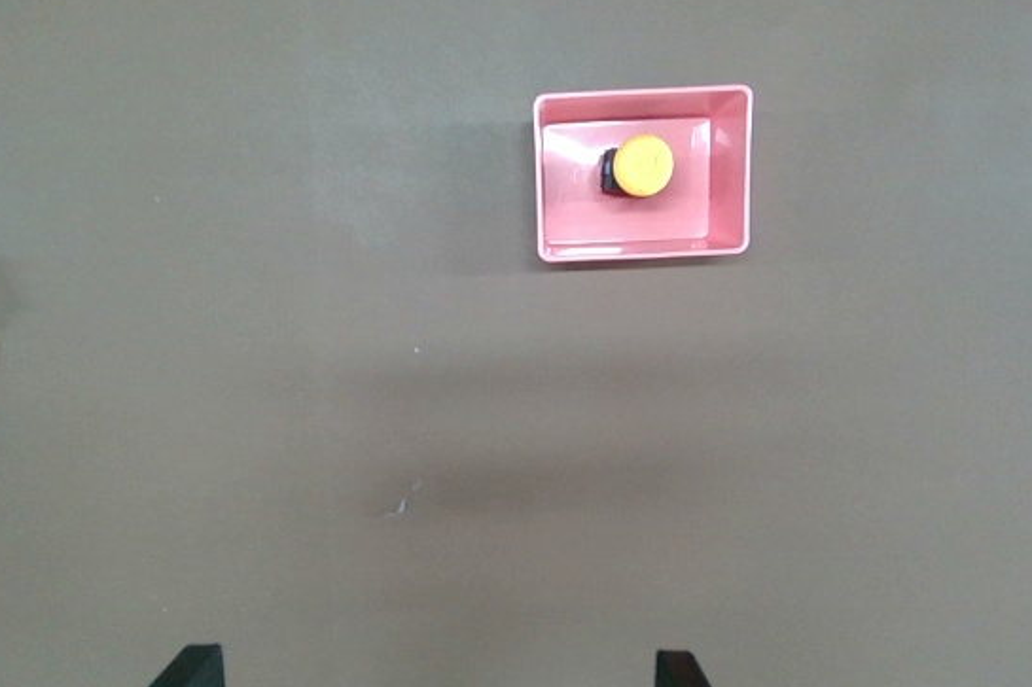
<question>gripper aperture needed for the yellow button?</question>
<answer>0.040 m</answer>
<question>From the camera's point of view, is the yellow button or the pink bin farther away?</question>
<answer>The pink bin</answer>
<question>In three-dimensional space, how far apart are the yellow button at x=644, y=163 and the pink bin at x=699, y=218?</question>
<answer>0.103 m</answer>
